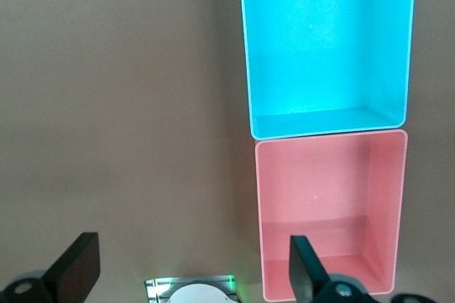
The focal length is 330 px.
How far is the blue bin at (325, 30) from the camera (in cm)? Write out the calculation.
Real size ≈ 25.4 cm
Opposite edges: (244, 30), (410, 30)
Size in pixels = 410 - 244 = 166 px
Depth = focal length * real size / size in pixels = 330 * 25.4 / 166 = 50.5 cm
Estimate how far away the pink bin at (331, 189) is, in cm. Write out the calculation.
Real size ≈ 25.7 cm
Opposite edges: (260, 220), (400, 212)
Size in pixels = sqrt((400 - 260)^2 + (220 - 212)^2) = 140 px
Depth = focal length * real size / size in pixels = 330 * 25.7 / 140 = 60.6 cm
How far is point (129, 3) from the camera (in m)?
0.550
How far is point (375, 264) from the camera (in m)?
0.647
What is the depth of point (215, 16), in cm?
55.6
